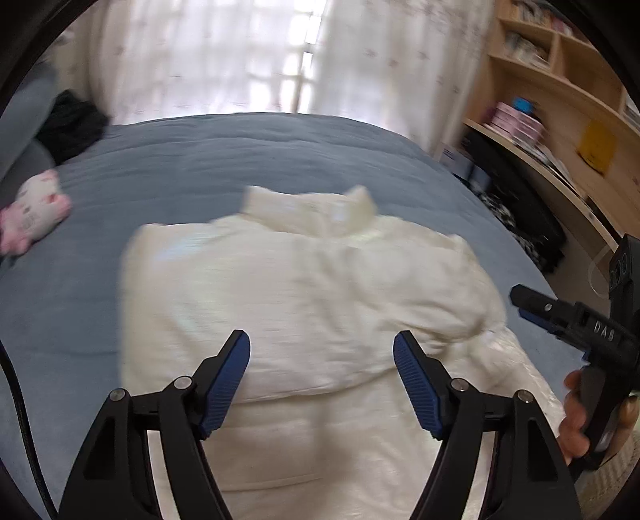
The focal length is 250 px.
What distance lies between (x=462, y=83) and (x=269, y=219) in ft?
4.585

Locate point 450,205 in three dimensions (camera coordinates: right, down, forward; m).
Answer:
(0.392, -0.200, 0.646)

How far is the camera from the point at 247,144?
2.068ft

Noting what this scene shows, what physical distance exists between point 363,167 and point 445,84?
0.865 meters

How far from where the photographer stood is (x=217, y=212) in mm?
416

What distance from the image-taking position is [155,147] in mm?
561

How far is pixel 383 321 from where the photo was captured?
9.84 inches

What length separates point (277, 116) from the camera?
35.68 inches

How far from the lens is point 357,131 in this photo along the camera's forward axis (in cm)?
93.4

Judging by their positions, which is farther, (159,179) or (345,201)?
(159,179)

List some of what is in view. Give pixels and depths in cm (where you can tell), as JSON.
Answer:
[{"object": "blue bedspread", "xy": [248, 160], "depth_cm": 55.6}, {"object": "cream puffer jacket", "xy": [304, 288]}]

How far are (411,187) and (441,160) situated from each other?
33.85 inches

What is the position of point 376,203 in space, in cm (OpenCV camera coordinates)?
(13.2, -15.8, 54.6)

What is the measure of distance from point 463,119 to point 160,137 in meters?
1.440

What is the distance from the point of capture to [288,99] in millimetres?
984

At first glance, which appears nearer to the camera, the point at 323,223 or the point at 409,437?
the point at 409,437

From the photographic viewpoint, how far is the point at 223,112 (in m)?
0.929

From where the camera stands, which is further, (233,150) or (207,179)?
(233,150)
